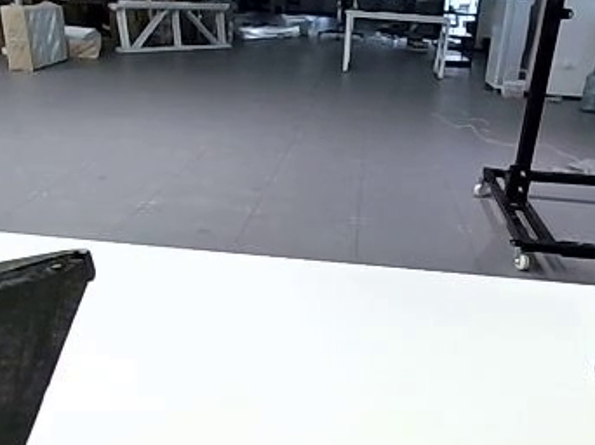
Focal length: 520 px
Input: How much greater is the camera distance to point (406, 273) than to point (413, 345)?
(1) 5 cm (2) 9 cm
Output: 2
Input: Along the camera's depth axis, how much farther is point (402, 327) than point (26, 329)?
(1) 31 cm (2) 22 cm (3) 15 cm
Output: 1
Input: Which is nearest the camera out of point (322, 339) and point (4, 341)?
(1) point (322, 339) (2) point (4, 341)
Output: 2
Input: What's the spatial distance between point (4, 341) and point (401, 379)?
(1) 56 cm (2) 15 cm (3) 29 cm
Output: 3
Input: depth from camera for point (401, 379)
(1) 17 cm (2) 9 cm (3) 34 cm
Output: 3
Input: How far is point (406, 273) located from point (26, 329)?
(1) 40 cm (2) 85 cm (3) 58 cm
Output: 1
